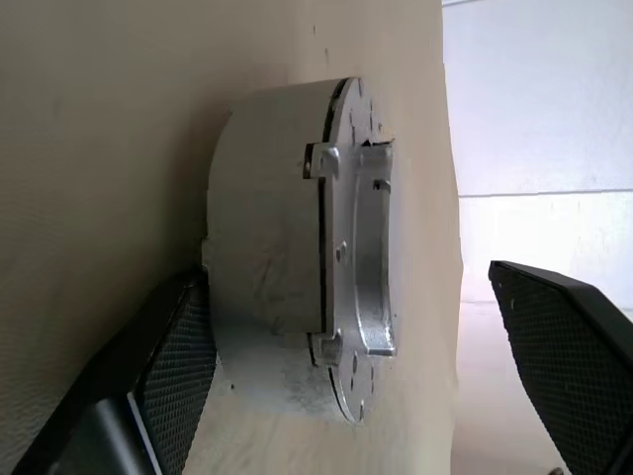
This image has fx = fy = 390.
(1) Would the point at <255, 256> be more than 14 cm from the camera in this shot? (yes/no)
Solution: no
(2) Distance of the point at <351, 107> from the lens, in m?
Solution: ~0.089 m
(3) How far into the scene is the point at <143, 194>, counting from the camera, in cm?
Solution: ~8.6 cm
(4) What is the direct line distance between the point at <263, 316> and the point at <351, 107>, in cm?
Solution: ~5.1 cm
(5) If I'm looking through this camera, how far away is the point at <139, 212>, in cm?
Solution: ~8.6 cm
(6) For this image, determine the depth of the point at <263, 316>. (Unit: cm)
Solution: ~7.7 cm
